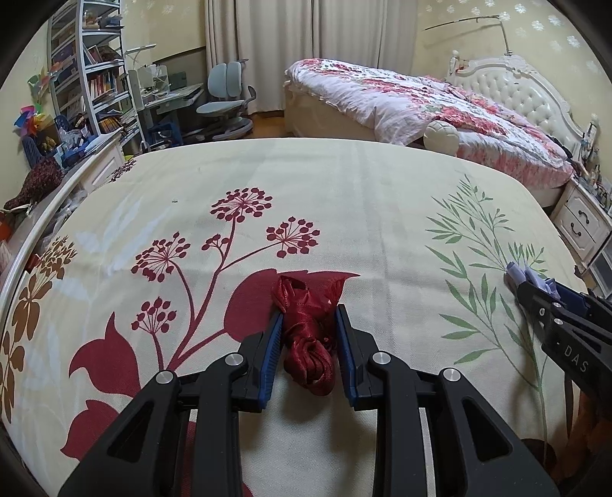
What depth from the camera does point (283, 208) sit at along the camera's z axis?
202 mm

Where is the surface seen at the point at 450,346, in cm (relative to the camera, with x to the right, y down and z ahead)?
(8.7, 5.4, 11.6)

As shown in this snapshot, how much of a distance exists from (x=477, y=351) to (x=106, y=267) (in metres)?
0.300

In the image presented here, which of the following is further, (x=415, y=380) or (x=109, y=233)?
(x=109, y=233)

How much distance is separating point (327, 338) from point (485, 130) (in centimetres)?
85.7

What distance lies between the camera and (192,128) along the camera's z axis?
6.991 ft

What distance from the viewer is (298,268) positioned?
157 mm

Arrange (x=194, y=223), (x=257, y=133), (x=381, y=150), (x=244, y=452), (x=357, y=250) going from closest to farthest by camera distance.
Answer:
(x=244, y=452)
(x=357, y=250)
(x=194, y=223)
(x=381, y=150)
(x=257, y=133)

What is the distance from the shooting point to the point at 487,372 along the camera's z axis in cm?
10.1

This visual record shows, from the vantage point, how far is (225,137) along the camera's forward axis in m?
1.864

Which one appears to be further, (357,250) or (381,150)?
(381,150)

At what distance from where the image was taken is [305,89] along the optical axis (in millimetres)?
1105

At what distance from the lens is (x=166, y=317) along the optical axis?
0.131 metres

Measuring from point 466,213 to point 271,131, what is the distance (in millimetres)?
2256

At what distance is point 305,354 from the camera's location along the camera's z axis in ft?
0.295

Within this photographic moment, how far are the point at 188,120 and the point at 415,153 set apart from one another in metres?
2.662

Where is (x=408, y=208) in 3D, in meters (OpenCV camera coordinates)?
(0.094, -0.045, 0.202)

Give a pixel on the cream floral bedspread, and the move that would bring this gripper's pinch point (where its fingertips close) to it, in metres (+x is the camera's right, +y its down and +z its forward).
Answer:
(344, 198), offset (0.034, -0.088, 0.080)
